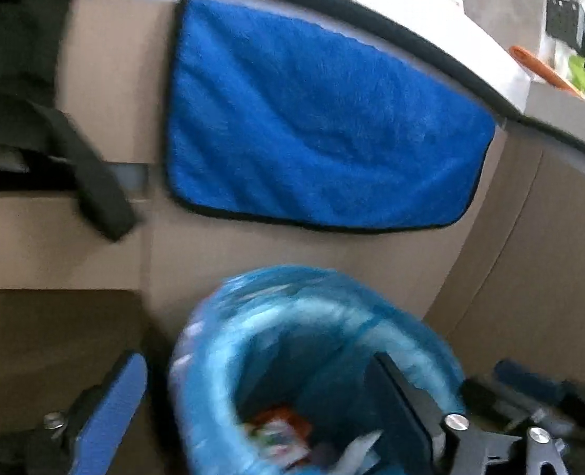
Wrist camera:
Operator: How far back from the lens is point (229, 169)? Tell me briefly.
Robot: Looking through the camera, point (229, 169) is about 9.3 in away.
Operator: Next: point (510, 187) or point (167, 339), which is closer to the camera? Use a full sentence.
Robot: When point (510, 187) and point (167, 339) are compared by distance to the camera, the closer is point (167, 339).
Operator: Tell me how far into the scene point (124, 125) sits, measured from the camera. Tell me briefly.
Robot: The camera is separated from point (124, 125) by 7.9 in.
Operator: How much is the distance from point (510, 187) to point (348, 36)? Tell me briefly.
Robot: The Euclidean distance from point (510, 187) to point (348, 36) measures 11.5 in.
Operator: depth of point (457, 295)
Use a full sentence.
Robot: Relative to the camera, point (457, 295) sits at a depth of 17.1 in.
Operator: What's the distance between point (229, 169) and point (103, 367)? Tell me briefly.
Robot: Point (229, 169) and point (103, 367) sit about 6.9 in from each other.
